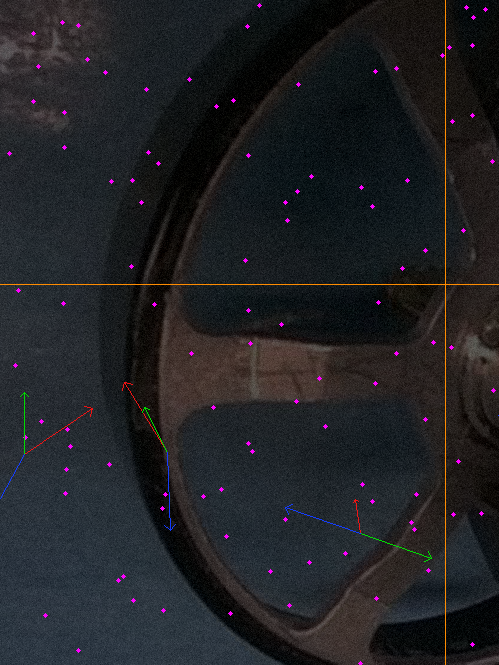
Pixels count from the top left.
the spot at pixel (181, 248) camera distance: 10 cm.
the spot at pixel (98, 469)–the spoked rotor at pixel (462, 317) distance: 5 cm.
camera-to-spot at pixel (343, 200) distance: 11 cm.
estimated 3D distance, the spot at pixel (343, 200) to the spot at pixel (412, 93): 2 cm.
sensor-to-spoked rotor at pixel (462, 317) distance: 10 cm.
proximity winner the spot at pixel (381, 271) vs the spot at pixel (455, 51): The spot at pixel (455, 51).
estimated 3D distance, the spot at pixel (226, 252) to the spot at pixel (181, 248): 2 cm.
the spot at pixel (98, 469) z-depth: 12 cm.
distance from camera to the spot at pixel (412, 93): 9 cm.
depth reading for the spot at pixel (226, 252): 12 cm.
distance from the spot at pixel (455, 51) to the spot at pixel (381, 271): 3 cm.
